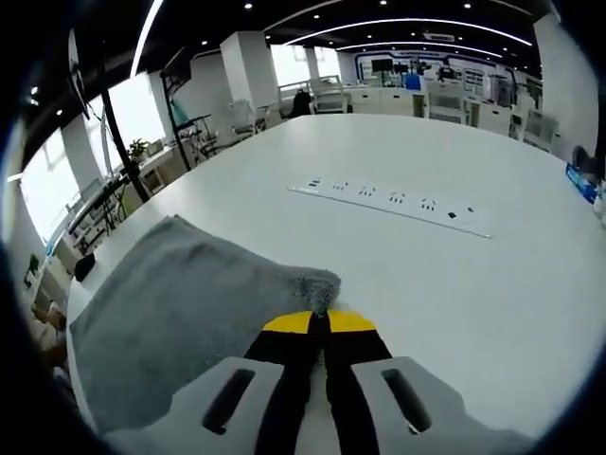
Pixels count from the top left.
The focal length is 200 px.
Find the towel. Give the pixel, then the depth in inches. Not visible? Then just say n/a.
(180, 303), 6.3 inches

In this picture, how far from the camera is the point at (215, 207)? Answer in inches.
That's 12.3 inches.

Which one is deeper in the image, the point at (412, 80) or the point at (416, 249)?
The point at (412, 80), by depth.

Give a pixel on the white power strip, and its distance along the optical axis in inches. Not visible? Then just say n/a.
(394, 201), 9.3 inches

